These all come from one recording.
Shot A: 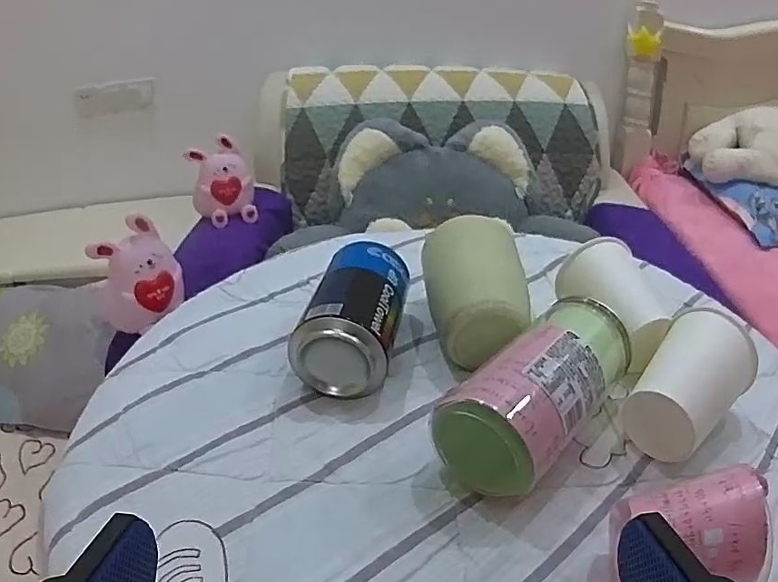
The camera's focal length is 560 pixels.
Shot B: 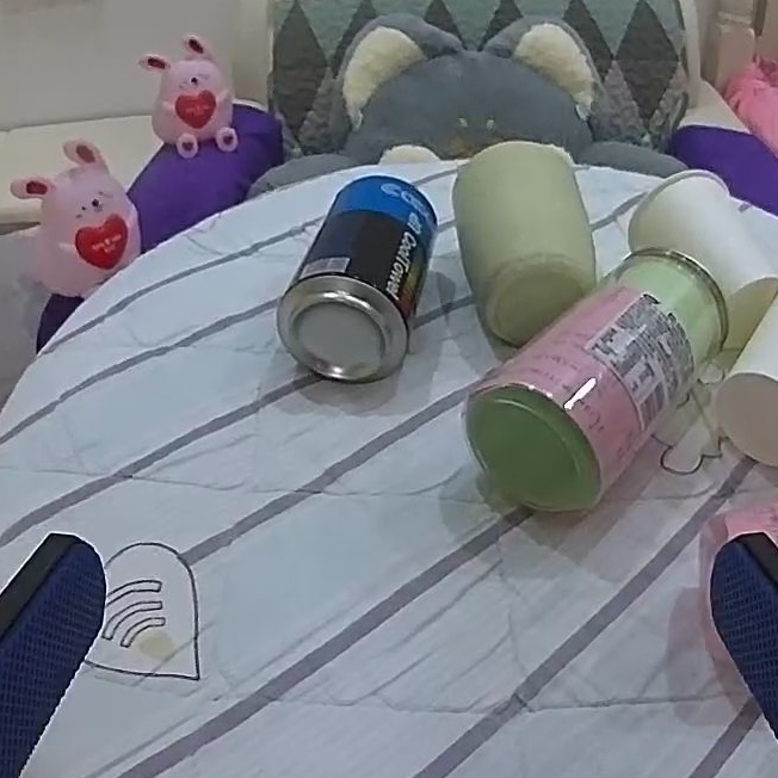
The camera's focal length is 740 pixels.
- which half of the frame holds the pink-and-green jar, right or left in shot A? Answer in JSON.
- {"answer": "right"}
